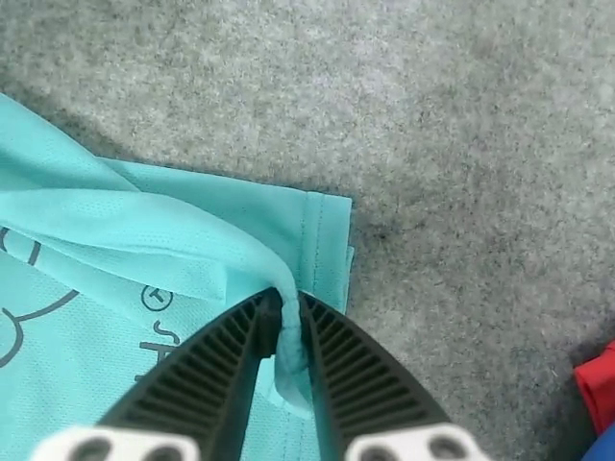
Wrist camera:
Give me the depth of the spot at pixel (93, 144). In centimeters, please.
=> 17.7 centimeters.
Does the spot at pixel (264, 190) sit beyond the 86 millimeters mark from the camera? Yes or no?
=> Yes.
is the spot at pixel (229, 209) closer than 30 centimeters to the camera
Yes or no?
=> Yes.
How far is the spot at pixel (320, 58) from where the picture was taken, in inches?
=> 7.4 inches.
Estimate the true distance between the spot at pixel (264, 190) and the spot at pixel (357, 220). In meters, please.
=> 0.043 meters.
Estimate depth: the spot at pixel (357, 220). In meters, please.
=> 0.188 meters.
